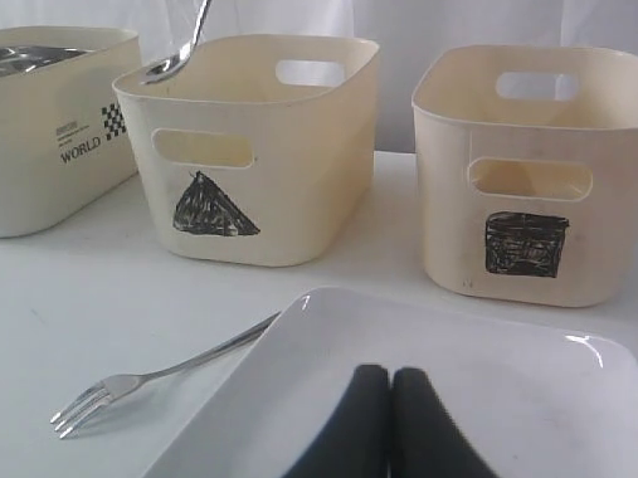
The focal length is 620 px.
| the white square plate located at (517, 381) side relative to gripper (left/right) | Right. |
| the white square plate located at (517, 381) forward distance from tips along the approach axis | 22 centimeters. |
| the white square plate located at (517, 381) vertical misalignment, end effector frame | Down: 14 centimeters. |
